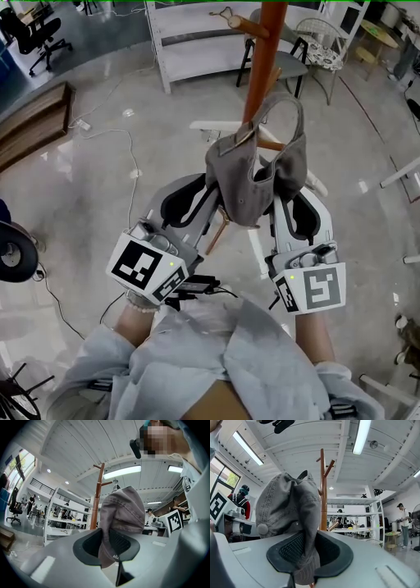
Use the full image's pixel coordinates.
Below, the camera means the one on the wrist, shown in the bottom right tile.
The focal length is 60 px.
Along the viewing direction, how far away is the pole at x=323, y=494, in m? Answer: Roughly 0.293 m.
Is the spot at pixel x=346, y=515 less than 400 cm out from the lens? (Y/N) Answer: Y
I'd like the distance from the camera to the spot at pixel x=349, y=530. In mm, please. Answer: I'd estimate 1567 mm.
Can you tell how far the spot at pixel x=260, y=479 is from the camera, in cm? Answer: I'd estimate 267.4 cm.
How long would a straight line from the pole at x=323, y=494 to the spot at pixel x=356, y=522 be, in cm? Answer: Roughly 478.3 cm.
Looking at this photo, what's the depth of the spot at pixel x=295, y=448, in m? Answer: It's 1.303 m away.
